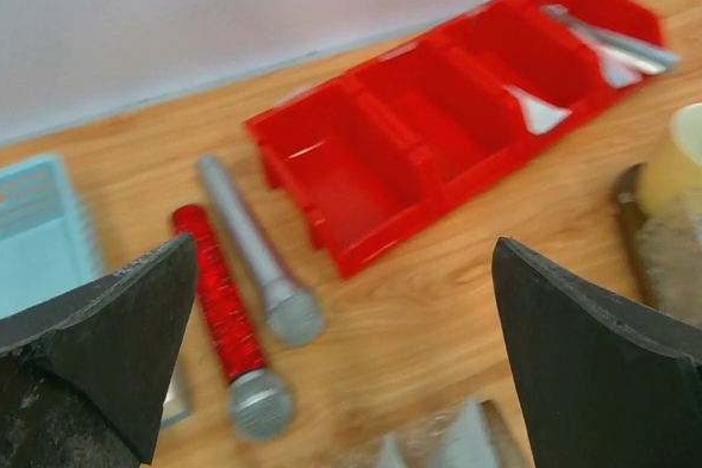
How far should I advance the hand so its fingertips are level with the red microphone at (x=261, y=397)? Tell me briefly. -> Still 1.7 inches.
Do I correct left or right to get aligned with the grey microphone at (x=289, y=304)? Tell me briefly. -> Left.
The red microphone at (x=261, y=397) sideways from the fingers: how far? Tell me briefly. -> Looks like 2.6 inches left.
